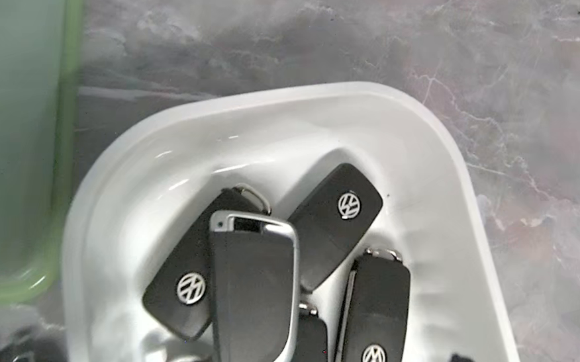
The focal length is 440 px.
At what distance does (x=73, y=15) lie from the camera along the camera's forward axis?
230mm

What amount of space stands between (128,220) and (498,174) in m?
0.213

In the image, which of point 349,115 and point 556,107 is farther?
point 556,107

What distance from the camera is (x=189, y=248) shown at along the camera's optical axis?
21.0 centimetres

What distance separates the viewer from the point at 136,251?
21.8 centimetres

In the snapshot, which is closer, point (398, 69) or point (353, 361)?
point (353, 361)

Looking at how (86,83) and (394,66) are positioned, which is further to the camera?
(394,66)

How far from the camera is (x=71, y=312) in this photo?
0.154 metres

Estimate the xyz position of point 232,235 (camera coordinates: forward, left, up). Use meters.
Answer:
(0.199, 0.023, -0.021)

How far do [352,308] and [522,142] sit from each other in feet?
0.535

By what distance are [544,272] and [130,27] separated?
10.86 inches

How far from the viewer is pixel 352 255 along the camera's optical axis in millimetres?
241

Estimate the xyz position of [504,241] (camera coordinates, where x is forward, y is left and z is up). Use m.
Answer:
(0.266, -0.133, -0.034)

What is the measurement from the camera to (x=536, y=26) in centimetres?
29.5

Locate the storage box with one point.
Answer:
(426, 186)

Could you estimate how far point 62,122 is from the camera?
22.3cm

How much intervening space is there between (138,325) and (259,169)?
3.36 inches

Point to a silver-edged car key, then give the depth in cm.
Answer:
(254, 308), 19.6 cm

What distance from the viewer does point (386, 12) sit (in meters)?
0.269
